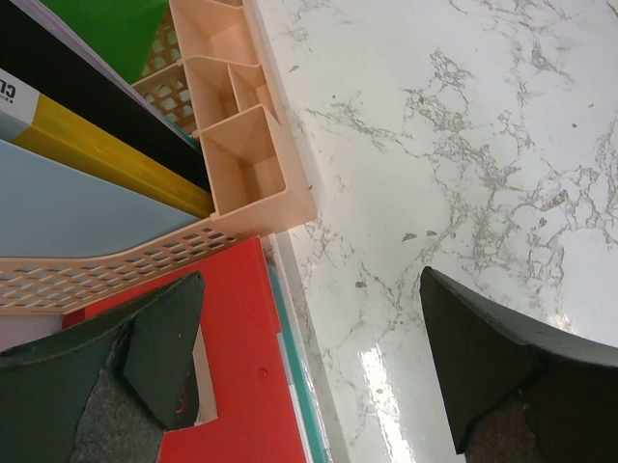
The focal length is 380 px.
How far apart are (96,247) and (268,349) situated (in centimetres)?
16.3

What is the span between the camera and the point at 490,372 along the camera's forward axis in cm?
9.0

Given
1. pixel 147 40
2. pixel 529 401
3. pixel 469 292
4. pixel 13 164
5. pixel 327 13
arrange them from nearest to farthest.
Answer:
pixel 529 401
pixel 469 292
pixel 13 164
pixel 147 40
pixel 327 13

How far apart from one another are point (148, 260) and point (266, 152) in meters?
0.156

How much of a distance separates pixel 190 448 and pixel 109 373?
0.301 metres

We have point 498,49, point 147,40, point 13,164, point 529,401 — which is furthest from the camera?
point 147,40

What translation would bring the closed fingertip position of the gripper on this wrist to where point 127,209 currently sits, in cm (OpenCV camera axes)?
(-12.9, -3.5, 11.4)

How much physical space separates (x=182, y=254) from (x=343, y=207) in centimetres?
16.1

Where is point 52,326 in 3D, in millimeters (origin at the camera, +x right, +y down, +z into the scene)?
(-296, 106, 424)

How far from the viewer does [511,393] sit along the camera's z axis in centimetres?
8.1

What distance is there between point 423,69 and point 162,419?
0.380m

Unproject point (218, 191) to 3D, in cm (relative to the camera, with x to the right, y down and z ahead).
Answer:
(-8.0, -3.5, 31.6)

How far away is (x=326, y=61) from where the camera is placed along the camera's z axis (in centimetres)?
41.1

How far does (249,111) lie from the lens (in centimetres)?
31.7

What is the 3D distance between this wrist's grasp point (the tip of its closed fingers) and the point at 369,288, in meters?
0.209

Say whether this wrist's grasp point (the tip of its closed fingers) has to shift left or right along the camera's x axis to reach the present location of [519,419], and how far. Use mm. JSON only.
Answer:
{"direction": "right", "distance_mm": 44}

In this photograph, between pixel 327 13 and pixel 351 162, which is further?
pixel 327 13

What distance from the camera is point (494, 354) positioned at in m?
0.088

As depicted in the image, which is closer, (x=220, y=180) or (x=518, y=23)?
(x=220, y=180)

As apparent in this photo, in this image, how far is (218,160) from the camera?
0.339 meters

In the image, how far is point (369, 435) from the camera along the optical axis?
0.323 m

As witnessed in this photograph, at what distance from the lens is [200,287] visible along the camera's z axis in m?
0.146

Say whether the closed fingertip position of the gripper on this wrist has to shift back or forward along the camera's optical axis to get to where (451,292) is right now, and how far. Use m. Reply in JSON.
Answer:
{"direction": "back", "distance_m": 0.033}

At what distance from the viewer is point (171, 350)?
115mm

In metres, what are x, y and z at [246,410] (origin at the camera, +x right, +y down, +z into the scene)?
(-0.057, 0.149, 0.315)

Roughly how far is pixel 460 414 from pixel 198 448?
0.293 metres

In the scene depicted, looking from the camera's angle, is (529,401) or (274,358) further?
(274,358)
